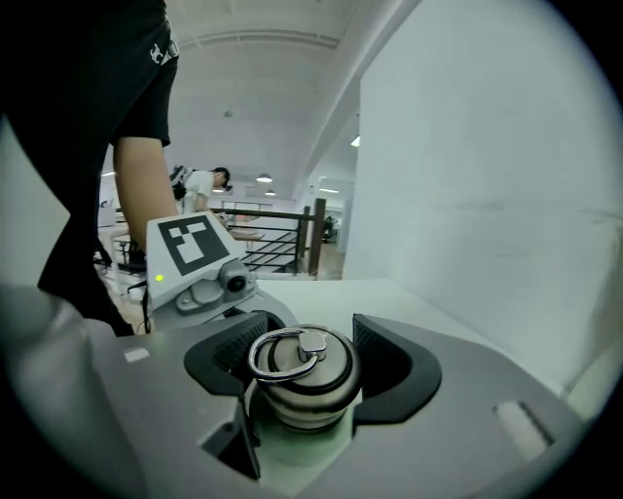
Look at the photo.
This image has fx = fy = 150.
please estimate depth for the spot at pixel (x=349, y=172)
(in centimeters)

411.9 cm

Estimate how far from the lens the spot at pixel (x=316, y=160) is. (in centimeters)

257.9 cm

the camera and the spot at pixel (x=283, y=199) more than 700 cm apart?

no

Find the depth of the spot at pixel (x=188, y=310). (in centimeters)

8.6 cm

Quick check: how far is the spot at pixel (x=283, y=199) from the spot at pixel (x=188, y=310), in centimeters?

509.4 cm

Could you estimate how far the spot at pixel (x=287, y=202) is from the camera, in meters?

4.828 m

